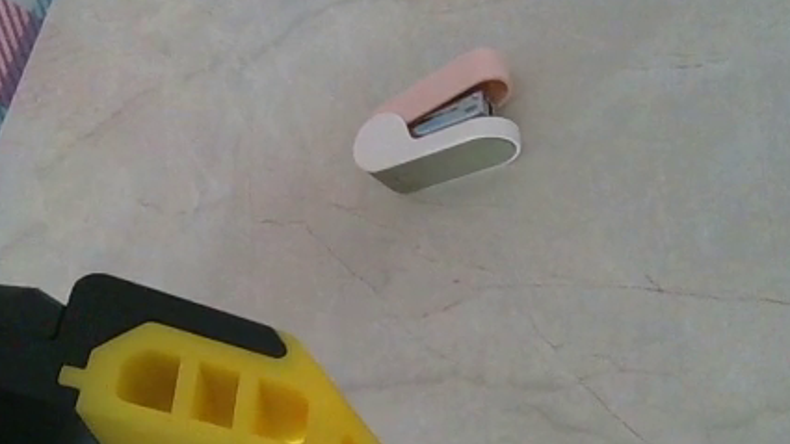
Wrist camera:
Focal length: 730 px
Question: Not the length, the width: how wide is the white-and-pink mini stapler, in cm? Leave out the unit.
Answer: 4.2

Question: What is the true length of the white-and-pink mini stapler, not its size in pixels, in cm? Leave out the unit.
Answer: 6.1

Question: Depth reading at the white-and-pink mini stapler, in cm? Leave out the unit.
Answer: 28.0

